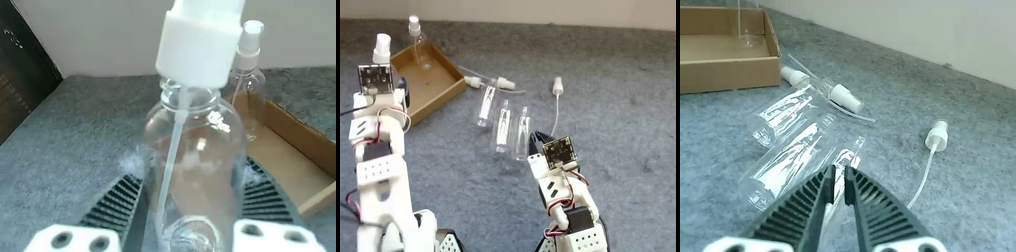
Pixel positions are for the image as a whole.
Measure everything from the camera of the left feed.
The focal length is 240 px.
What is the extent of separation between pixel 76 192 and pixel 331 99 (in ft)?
1.166

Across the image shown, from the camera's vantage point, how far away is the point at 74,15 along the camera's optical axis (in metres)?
0.413

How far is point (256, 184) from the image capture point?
0.101 m

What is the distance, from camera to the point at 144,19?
381mm

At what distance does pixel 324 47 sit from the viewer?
33.5cm

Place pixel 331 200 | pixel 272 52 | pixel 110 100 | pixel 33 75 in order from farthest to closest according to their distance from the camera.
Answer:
pixel 33 75, pixel 110 100, pixel 272 52, pixel 331 200

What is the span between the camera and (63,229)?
78 mm

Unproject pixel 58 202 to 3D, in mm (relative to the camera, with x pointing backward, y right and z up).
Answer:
(-311, -143, -100)

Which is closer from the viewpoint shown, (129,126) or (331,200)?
(331,200)

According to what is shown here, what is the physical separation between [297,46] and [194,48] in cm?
33.5

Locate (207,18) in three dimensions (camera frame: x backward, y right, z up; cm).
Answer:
(-7.4, 1.2, 3.3)

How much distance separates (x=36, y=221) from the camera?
300 millimetres

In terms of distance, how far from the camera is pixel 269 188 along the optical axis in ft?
0.319

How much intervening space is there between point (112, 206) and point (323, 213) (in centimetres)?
21.5

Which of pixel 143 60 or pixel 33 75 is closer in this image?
pixel 143 60

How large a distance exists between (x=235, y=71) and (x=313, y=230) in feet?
0.534

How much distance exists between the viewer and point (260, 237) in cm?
7.3
